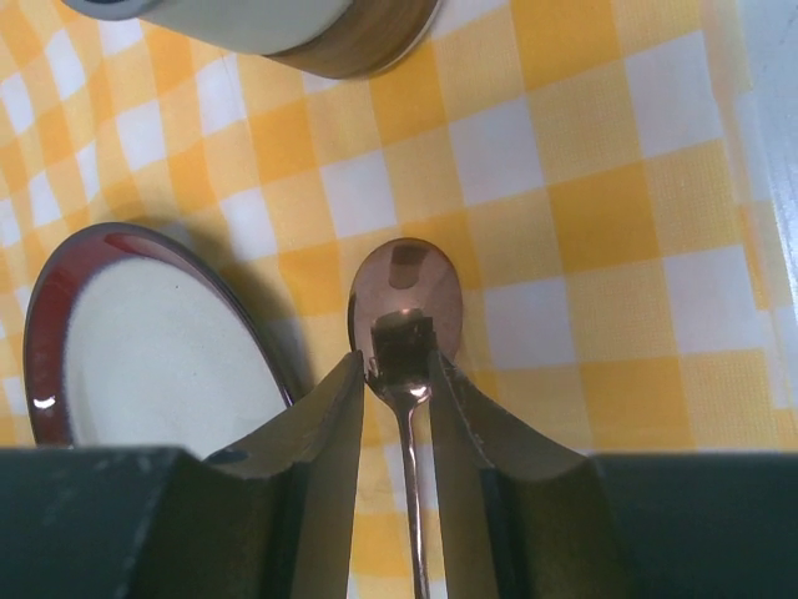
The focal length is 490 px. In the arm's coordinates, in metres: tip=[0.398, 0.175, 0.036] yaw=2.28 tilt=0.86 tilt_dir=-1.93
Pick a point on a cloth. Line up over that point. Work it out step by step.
Cloth: pixel (552, 140)
Where the gripper would land: (396, 363)
Gap right in the image ≈ 0.040 m
Gap up in the image ≈ 0.064 m
Image right, in the arm's axes = (cos(yaw), sin(yaw)) = (cos(2.28), sin(2.28)) = (-0.651, 0.759)
Image up, in the arm's axes = (-sin(yaw), cos(yaw)) = (-0.759, -0.651)
Move = gap right · image right + gap up · image up = 0.040 · (-0.651, 0.759) + 0.064 · (-0.759, -0.651) = (-0.075, -0.011) m
Target = tip + move = (0.398, 0.175) + (-0.075, -0.011) = (0.323, 0.164) m
Distance to move = √((-0.075)² + (-0.011)²) = 0.076 m
Already lined up (within 0.02 m)? 0.076 ≥ 0.02, so no
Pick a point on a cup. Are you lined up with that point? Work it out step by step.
Cup: pixel (328, 38)
Where the gripper would land: (396, 363)
Gap right in the image ≈ -0.010 m
Gap up in the image ≈ 0.089 m
Image right, in the arm's axes = (cos(yaw), sin(yaw)) = (cos(2.28), sin(2.28)) = (-0.651, 0.759)
Image up, in the arm's axes = (-sin(yaw), cos(yaw)) = (-0.759, -0.651)
Move = gap right · image right + gap up · image up = -0.010 · (-0.651, 0.759) + 0.089 · (-0.759, -0.651) = (-0.061, -0.066) m
Target = tip + move = (0.398, 0.175) + (-0.061, -0.066) = (0.337, 0.109) m
Distance to move = √((-0.061)² + (-0.066)²) = 0.090 m
Lined up (within 0.02 m)? 0.090 ≥ 0.02, so no
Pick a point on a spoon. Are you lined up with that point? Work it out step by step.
Spoon: pixel (405, 300)
Where the gripper would land: (396, 363)
Gap right in the image ≈ 0.003 m
Gap up in the image ≈ 0.019 m
Image right, in the arm's axes = (cos(yaw), sin(yaw)) = (cos(2.28), sin(2.28)) = (-0.651, 0.759)
Image up, in the arm's axes = (-sin(yaw), cos(yaw)) = (-0.759, -0.651)
Move = gap right · image right + gap up · image up = 0.003 · (-0.651, 0.759) + 0.019 · (-0.759, -0.651) = (-0.016, -0.010) m
Target = tip + move = (0.398, 0.175) + (-0.016, -0.010) = (0.382, 0.165) m
Distance to move = √((-0.016)² + (-0.010)²) = 0.019 m
Lined up (within 0.02 m)? 0.019 < 0.02, so yes
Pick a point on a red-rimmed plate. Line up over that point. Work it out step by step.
Red-rimmed plate: pixel (95, 248)
Where the gripper would land: (396, 363)
Gap right in the image ≈ -0.158 m
Gap up in the image ≈ 0.032 m
Image right, in the arm's axes = (cos(yaw), sin(yaw)) = (cos(2.28), sin(2.28)) = (-0.651, 0.759)
Image up, in the arm's axes = (-sin(yaw), cos(yaw)) = (-0.759, -0.651)
Move = gap right · image right + gap up · image up = -0.158 · (-0.651, 0.759) + 0.032 · (-0.759, -0.651) = (0.079, -0.141) m
Target = tip + move = (0.398, 0.175) + (0.079, -0.141) = (0.477, 0.034) m
Distance to move = √(0.079² + (-0.141)²) = 0.162 m
Already lined up (within 0.02 m)? 0.162 ≥ 0.02, so no
